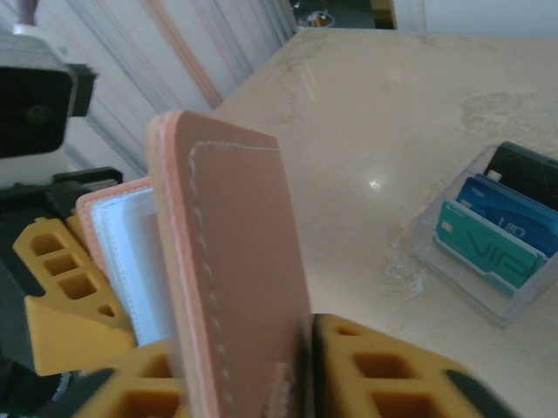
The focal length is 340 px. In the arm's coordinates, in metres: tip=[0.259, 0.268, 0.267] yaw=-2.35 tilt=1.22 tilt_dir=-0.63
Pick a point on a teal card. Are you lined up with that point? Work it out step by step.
Teal card: pixel (491, 250)
Spot straight below the gripper: (288, 338)
Offset right in the picture ~ 0.109 m
Offset up in the picture ~ 0.130 m
Picture right, in the arm's axes = (cos(yaw), sin(yaw)) = (cos(-2.35), sin(-2.35)) = (-0.703, -0.711)
Picture up, in the arm's axes = (-sin(yaw), cos(yaw)) = (0.711, -0.703)
Move = offset right * picture right + offset up * picture up = 0.109 * (-0.703, -0.711) + 0.130 * (0.711, -0.703) = (0.016, -0.169) m
Target = tip + move = (0.259, 0.268) + (0.016, -0.169) = (0.275, 0.099) m
Distance to move = sqrt(0.016**2 + (-0.169)**2) = 0.170 m
Lined up (within 0.02 m)? 0.170 >= 0.02, so no
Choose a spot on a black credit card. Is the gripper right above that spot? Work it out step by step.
Black credit card: pixel (527, 171)
Spot straight below the gripper: (288, 338)
Offset right in the picture ~ 0.155 m
Offset up in the picture ~ 0.179 m
Picture right, in the arm's axes = (cos(yaw), sin(yaw)) = (cos(-2.35), sin(-2.35)) = (-0.703, -0.711)
Picture up, in the arm's axes = (-sin(yaw), cos(yaw)) = (0.711, -0.703)
Move = offset right * picture right + offset up * picture up = 0.155 * (-0.703, -0.711) + 0.179 * (0.711, -0.703) = (0.018, -0.236) m
Target = tip + move = (0.259, 0.268) + (0.018, -0.236) = (0.277, 0.032) m
Distance to move = sqrt(0.018**2 + (-0.236)**2) = 0.237 m
Lined up (within 0.02 m)? 0.237 >= 0.02, so no
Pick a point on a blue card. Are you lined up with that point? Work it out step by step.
Blue card: pixel (520, 215)
Spot straight below the gripper: (288, 338)
Offset right in the picture ~ 0.137 m
Offset up in the picture ~ 0.146 m
Picture right, in the arm's axes = (cos(yaw), sin(yaw)) = (cos(-2.35), sin(-2.35)) = (-0.703, -0.711)
Picture up, in the arm's axes = (-sin(yaw), cos(yaw)) = (0.711, -0.703)
Move = offset right * picture right + offset up * picture up = 0.137 * (-0.703, -0.711) + 0.146 * (0.711, -0.703) = (0.007, -0.200) m
Target = tip + move = (0.259, 0.268) + (0.007, -0.200) = (0.266, 0.068) m
Distance to move = sqrt(0.007**2 + (-0.200)**2) = 0.200 m
Lined up (within 0.02 m)? 0.200 >= 0.02, so no
